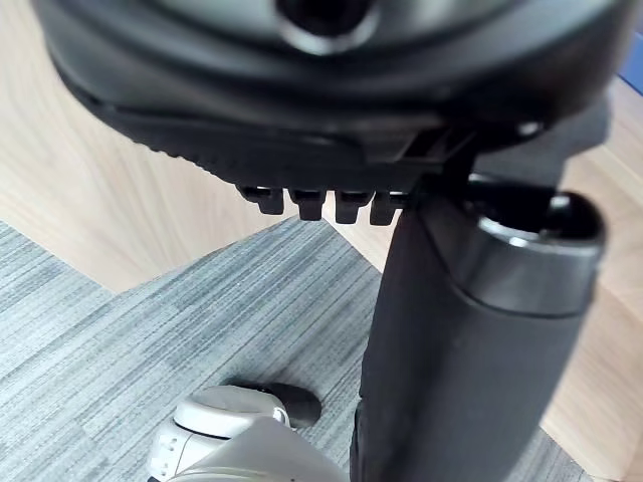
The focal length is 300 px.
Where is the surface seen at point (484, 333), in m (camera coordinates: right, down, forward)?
(0.021, 0.011, 0.042)

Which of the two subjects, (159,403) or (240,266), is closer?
(159,403)

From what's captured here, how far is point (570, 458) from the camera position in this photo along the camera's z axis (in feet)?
1.973

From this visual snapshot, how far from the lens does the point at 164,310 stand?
1.874ft

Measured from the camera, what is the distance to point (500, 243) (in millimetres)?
39

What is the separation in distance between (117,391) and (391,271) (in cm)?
63.6

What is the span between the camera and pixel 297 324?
0.613m

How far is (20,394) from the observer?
48.0 centimetres

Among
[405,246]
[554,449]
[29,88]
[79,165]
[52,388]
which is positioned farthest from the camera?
[554,449]

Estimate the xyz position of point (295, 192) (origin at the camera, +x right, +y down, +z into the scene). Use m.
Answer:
(-0.013, -0.023, 0.104)

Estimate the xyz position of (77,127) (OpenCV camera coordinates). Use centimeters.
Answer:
(-21.7, -11.0, 24.9)

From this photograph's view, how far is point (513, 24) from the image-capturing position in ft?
0.113

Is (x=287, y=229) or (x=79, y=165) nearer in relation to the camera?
(x=79, y=165)

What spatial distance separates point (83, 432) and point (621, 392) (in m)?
1.014

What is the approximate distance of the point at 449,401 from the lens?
48mm

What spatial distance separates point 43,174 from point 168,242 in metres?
0.213

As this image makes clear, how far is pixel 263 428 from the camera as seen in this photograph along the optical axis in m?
0.220

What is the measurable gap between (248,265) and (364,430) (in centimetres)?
59.5

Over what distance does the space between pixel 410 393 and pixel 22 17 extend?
0.291 m

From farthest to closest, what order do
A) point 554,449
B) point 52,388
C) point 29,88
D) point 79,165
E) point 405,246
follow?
point 554,449
point 52,388
point 79,165
point 29,88
point 405,246

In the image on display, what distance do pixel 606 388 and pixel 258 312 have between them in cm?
72.7

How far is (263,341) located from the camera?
58.9 centimetres

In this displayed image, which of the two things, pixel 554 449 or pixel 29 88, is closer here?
pixel 29 88
